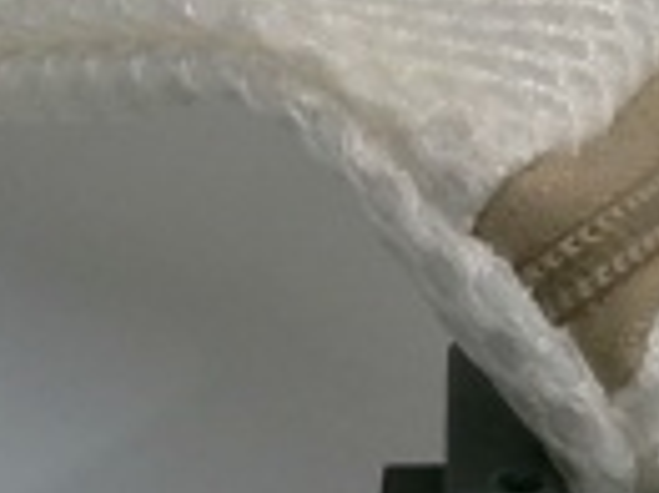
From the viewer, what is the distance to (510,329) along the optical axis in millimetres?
78

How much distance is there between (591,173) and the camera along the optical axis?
8.7 centimetres

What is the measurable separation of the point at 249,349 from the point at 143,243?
2.1 centimetres

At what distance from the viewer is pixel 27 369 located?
0.447 ft

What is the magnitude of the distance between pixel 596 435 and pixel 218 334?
0.078m

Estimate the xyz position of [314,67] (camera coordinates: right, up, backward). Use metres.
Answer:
(-0.001, 0.013, -0.086)

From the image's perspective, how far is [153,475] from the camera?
13.1 centimetres

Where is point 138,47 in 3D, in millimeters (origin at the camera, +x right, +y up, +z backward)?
(-15, 15, -91)

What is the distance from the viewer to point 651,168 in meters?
0.091

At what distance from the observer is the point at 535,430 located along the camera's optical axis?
0.079 m

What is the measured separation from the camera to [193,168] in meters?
0.166

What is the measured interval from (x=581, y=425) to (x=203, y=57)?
0.041 meters

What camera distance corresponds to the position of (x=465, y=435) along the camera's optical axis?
0.268 ft

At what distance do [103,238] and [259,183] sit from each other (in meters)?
0.027

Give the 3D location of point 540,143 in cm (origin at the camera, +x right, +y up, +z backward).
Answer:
(1.7, 0.8, -8.6)

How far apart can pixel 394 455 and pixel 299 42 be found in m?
0.070

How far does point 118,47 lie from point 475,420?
0.041 m

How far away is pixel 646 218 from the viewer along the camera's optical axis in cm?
8.9
